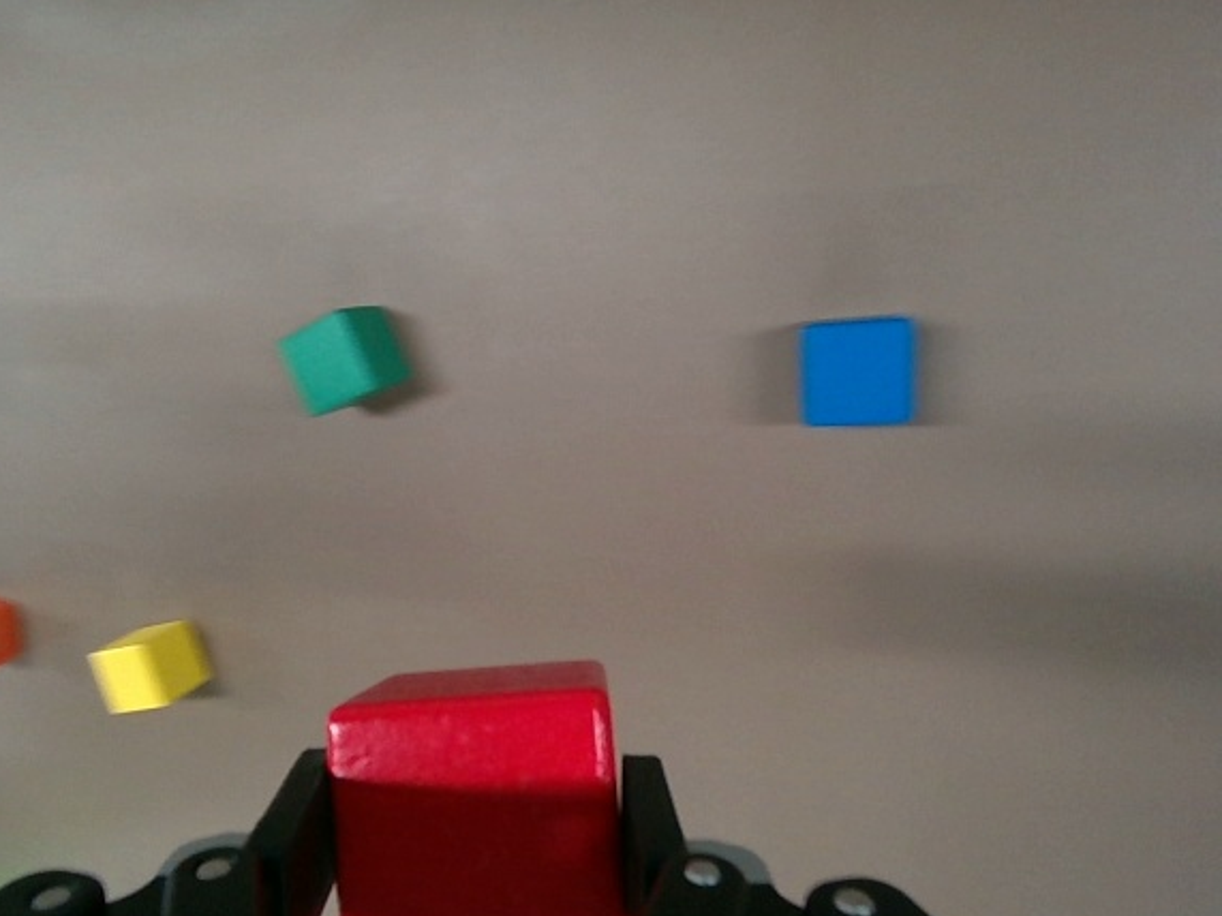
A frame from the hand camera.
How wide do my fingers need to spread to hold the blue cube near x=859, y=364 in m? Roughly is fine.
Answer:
0.05 metres.
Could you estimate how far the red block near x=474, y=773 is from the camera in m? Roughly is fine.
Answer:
0.15 metres.
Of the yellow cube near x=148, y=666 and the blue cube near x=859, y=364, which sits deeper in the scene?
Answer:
The yellow cube.
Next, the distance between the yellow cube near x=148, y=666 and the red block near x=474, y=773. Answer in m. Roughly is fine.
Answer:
0.53 metres.
